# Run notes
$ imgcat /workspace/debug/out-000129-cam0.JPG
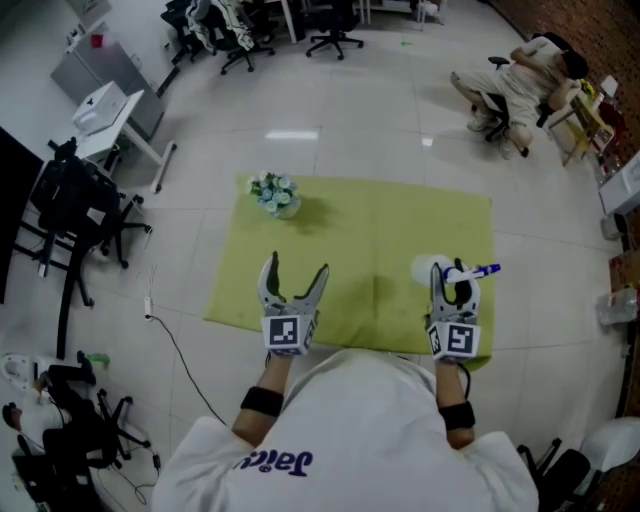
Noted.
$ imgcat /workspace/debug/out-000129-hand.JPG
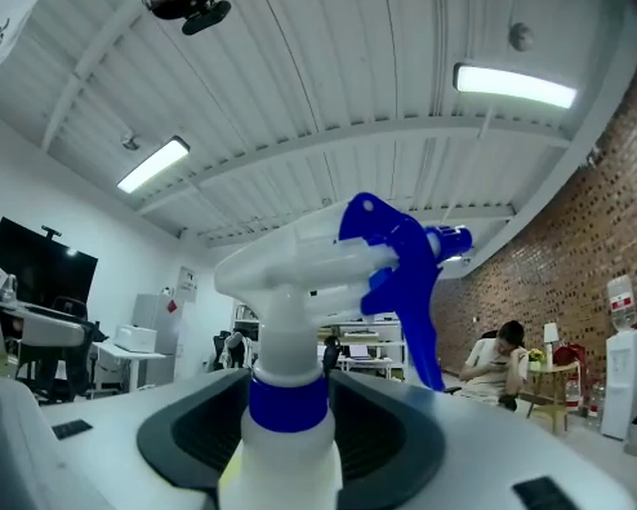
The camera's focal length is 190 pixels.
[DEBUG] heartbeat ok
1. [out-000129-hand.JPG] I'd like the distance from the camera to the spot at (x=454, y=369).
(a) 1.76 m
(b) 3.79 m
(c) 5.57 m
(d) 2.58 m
b
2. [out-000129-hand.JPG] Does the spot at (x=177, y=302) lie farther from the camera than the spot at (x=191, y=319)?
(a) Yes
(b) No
b
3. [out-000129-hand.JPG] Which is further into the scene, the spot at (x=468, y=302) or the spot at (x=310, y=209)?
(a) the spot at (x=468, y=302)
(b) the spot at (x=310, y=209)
a
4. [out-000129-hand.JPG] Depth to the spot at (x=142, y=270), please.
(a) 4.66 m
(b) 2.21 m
b
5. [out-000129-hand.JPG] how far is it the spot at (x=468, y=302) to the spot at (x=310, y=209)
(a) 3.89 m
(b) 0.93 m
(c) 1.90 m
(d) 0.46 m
a
